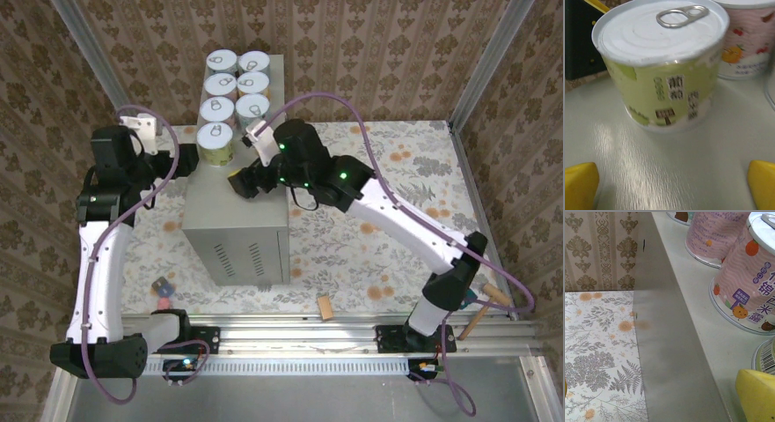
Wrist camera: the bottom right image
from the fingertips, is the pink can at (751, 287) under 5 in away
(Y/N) Y
